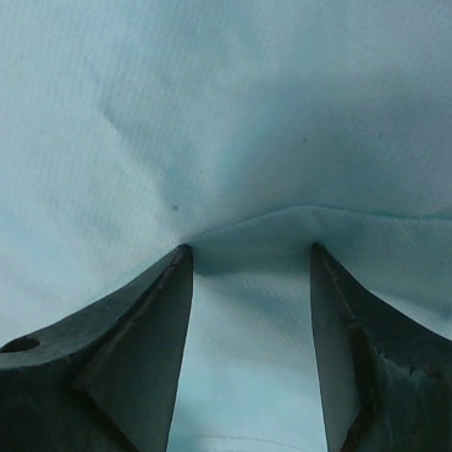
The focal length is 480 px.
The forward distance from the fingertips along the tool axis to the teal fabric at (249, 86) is 2.5 cm.
